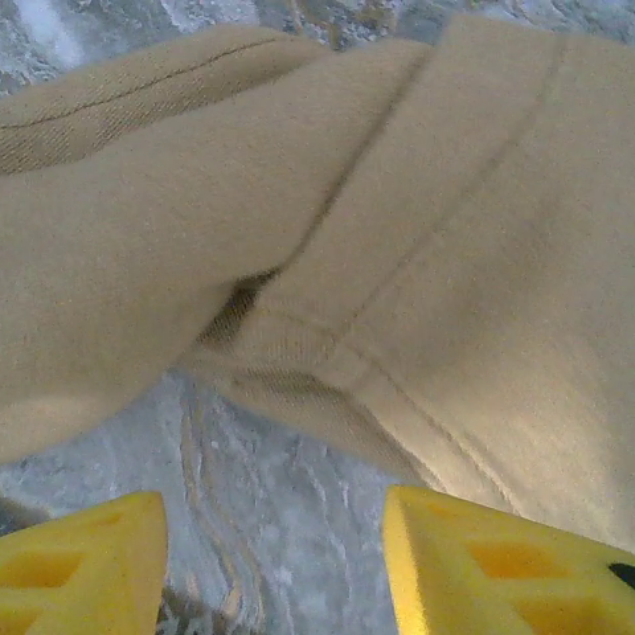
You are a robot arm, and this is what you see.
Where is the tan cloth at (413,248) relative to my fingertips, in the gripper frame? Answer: right 0.033 meters, then up 0.035 meters, then forward 0.047 meters
